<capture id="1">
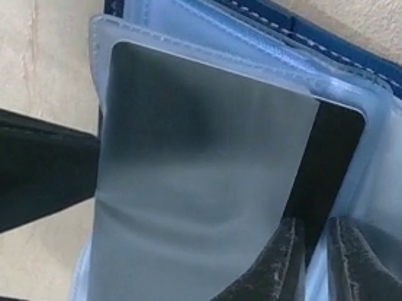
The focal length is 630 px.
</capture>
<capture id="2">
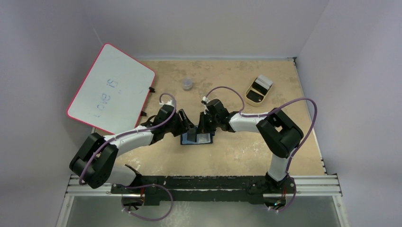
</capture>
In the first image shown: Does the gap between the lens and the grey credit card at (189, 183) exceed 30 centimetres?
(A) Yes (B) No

B

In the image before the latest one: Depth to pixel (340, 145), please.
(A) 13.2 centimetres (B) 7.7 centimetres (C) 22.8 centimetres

A

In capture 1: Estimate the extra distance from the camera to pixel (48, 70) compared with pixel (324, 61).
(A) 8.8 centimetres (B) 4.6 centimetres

A

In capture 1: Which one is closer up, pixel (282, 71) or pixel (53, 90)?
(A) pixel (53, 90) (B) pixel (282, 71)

B

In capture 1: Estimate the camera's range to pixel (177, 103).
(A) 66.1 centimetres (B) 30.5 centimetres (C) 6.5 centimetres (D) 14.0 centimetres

D

